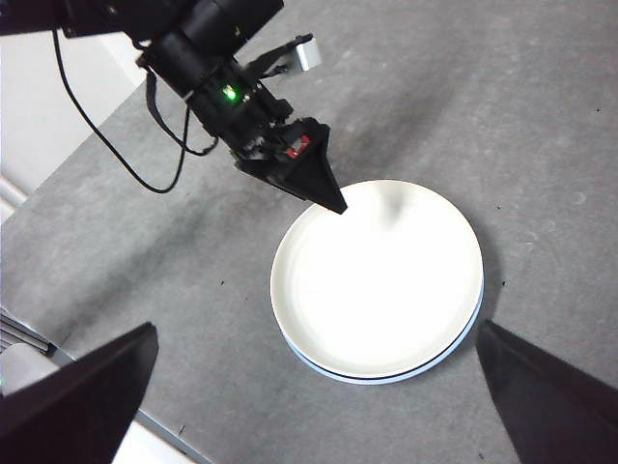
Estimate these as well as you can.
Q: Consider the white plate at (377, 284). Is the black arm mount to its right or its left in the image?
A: left
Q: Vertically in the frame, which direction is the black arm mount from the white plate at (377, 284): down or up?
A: up
